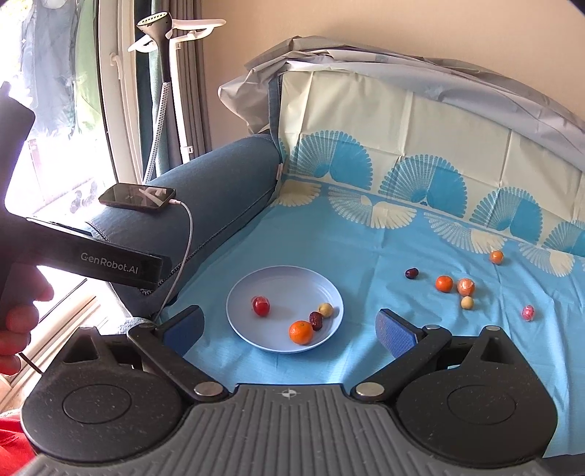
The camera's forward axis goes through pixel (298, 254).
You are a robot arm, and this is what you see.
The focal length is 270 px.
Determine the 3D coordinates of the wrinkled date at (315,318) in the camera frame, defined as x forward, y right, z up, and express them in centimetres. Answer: (43.9, 4.1, -11.9)
